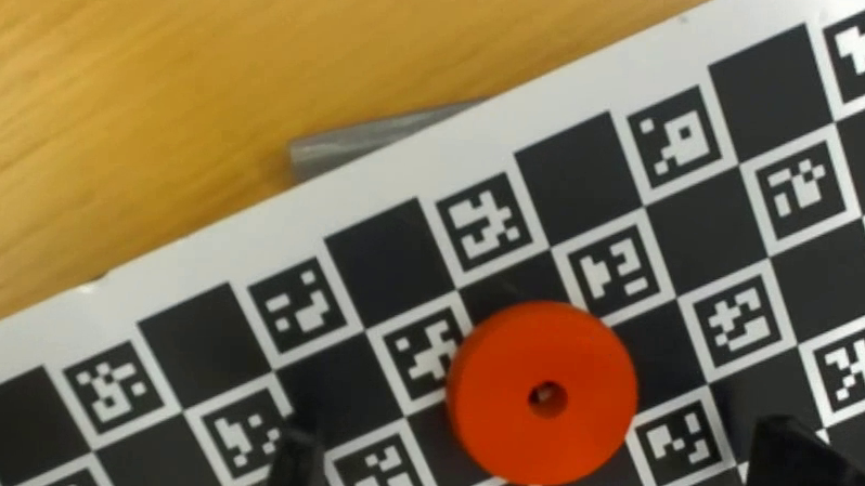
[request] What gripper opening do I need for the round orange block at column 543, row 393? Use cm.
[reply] 3.7 cm
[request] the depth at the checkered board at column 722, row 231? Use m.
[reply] 0.158 m
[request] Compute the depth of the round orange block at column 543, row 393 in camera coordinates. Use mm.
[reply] 161 mm
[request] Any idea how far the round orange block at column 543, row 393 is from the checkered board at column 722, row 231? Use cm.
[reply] 4.8 cm
